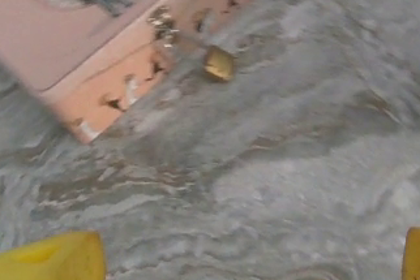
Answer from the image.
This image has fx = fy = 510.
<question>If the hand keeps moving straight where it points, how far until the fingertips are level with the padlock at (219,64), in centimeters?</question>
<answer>36.5 centimeters</answer>
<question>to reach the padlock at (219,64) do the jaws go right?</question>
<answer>No</answer>
